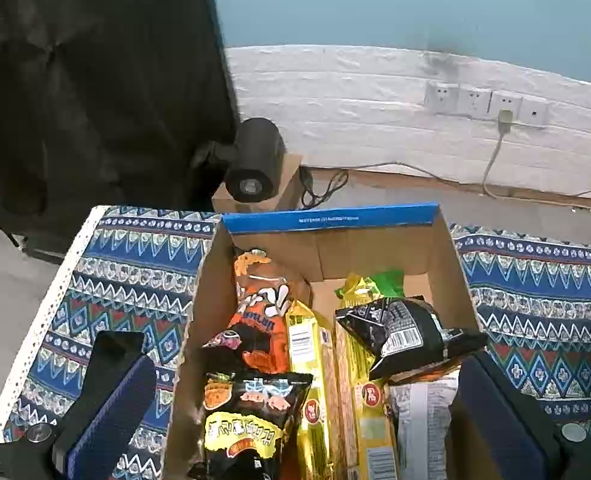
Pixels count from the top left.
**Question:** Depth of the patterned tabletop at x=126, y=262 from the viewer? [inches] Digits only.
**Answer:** 18.9

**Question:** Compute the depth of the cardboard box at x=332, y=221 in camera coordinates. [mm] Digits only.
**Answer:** 373

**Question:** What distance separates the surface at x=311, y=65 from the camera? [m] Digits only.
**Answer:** 0.852

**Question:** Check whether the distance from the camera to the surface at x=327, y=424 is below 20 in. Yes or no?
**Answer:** yes

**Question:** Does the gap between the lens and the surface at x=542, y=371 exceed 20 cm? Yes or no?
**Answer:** yes

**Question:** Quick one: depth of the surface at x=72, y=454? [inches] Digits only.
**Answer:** 2.3

